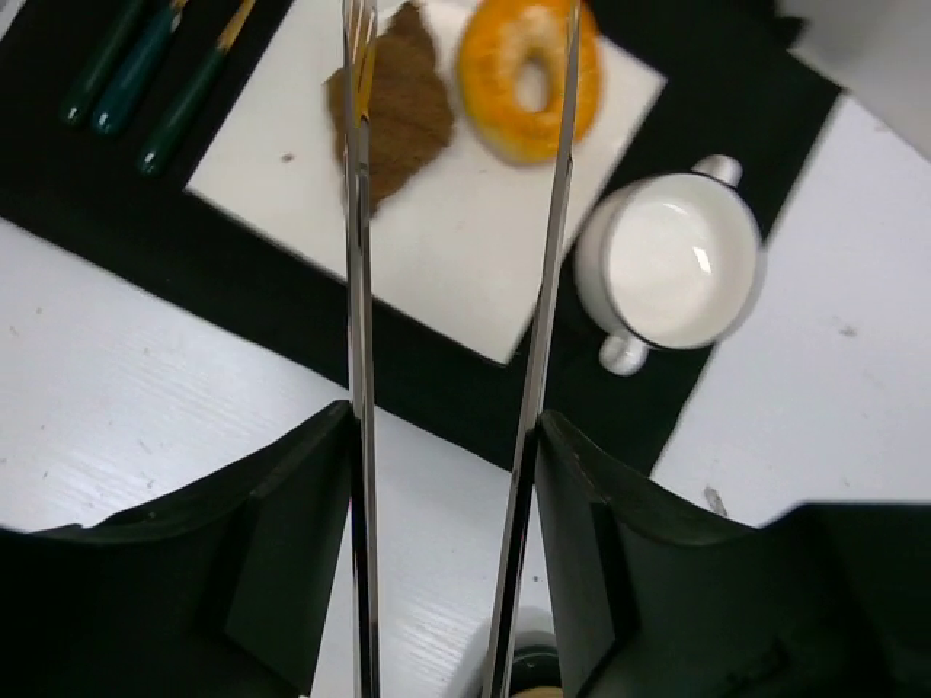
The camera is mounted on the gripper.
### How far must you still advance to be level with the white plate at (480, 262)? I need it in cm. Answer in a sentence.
The remaining forward travel before the fingers are even with the white plate at (480, 262) is 18.2cm.

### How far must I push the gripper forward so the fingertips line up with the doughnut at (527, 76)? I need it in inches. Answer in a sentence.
For the fingertips to be even with the doughnut at (527, 76), the arm must advance 10.1in.

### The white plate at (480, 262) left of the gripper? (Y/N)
N.

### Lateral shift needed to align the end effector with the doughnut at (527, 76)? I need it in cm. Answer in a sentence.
Taken left-right from the claw, the doughnut at (527, 76) is located 4.0cm right.

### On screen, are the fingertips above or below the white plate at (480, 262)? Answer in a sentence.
The fingertips appear below the white plate at (480, 262) in the 2D image.

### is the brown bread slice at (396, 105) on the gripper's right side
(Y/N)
N.

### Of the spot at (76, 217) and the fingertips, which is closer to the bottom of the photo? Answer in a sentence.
The fingertips are nearer the bottom of the photo than the spot at (76, 217).

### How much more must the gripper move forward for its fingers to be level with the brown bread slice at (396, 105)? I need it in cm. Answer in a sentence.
Depth-wise, along the approach, the brown bread slice at (396, 105) lies in front of the fingers by 23.2cm.

